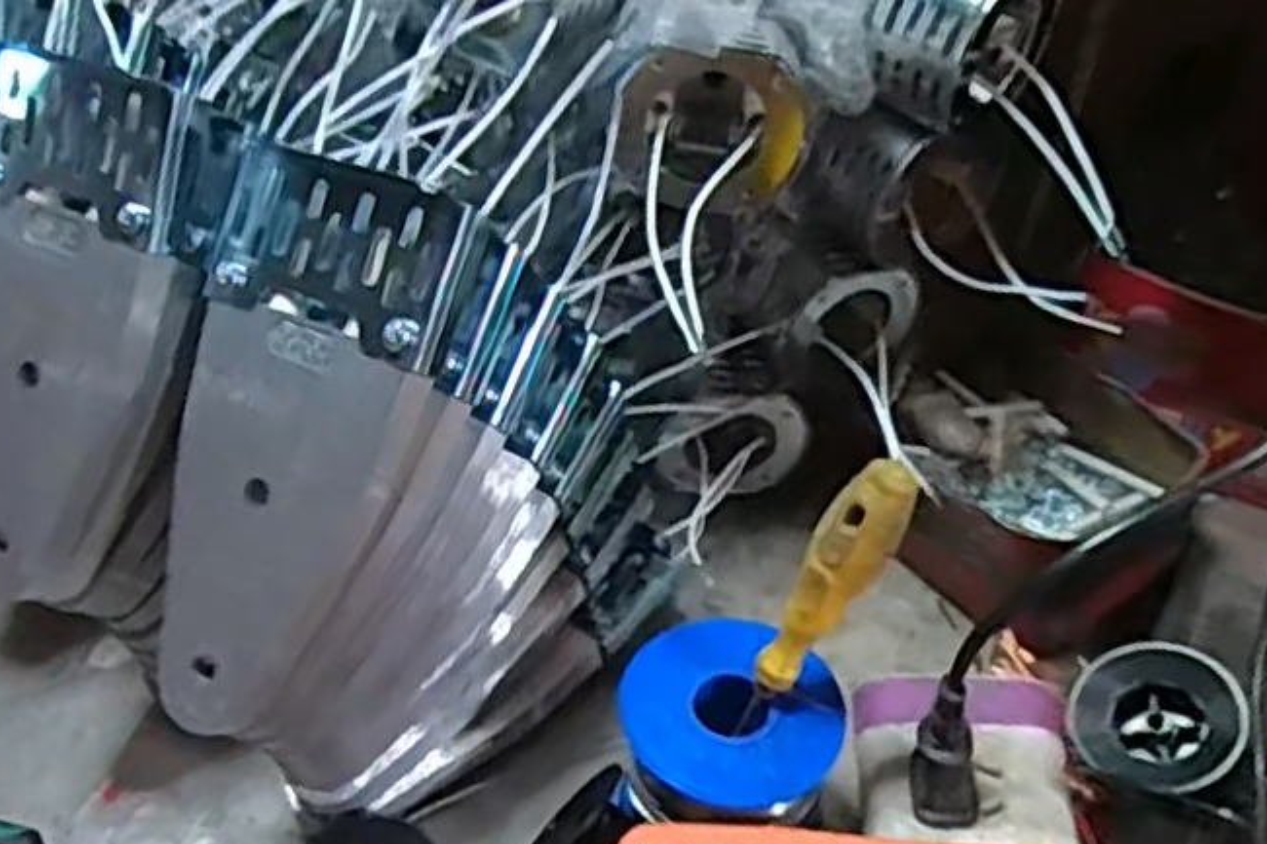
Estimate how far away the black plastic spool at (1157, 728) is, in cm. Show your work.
Opposite edges: (1064, 718), (1250, 718)
Physical size ≈ 6.2 cm
Size in the image = 1250 - 1064 = 186 px
Focal length ≈ 1200 px
Depth = focal length · physical size / size in the image = 1200 · 6.2 / 186 = 40.0 cm
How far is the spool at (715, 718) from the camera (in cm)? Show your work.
Opposite edges: (616, 715), (847, 715)
Physical size ≈ 7.2 cm
Size in the image = 847 - 616 = 231 px
Depth = focal length · physical size / size in the image = 1200 · 7.2 / 231 = 37.4 cm
